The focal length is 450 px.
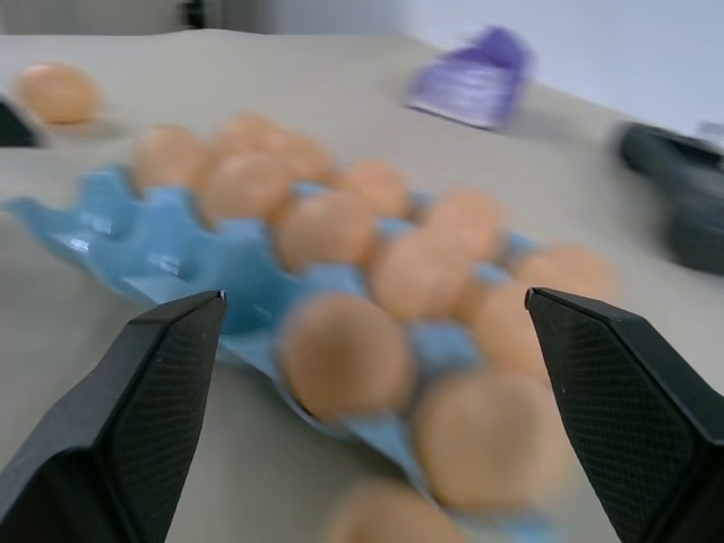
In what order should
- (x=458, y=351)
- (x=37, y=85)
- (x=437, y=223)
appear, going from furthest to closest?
1. (x=37, y=85)
2. (x=437, y=223)
3. (x=458, y=351)

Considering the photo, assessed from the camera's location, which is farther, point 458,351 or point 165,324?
point 458,351

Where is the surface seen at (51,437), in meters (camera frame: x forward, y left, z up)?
(0.055, 0.037, -0.021)

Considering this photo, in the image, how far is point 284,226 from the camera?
206 millimetres

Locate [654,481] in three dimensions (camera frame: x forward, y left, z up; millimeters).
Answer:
(62, -42, -30)

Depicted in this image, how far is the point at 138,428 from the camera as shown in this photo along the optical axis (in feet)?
0.201

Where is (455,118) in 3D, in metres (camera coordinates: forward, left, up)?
(0.509, -0.115, 0.173)

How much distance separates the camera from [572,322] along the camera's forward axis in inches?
3.32

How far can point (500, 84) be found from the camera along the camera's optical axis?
490mm

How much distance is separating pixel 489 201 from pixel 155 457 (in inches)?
8.46

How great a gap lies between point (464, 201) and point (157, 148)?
16.5 centimetres

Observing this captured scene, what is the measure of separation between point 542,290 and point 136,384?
83 mm

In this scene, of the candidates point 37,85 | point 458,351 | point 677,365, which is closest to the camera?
point 677,365

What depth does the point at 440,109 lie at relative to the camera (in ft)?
1.685

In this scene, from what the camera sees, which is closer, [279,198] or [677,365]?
[677,365]

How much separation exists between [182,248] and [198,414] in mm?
140

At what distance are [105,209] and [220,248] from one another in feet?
0.226

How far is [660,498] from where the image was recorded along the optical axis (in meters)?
0.061

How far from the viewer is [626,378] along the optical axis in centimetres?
6.8

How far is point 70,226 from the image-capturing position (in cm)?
20.5

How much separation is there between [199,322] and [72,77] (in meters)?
0.339

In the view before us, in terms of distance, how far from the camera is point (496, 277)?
20.0cm

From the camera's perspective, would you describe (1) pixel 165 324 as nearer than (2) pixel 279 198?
Yes
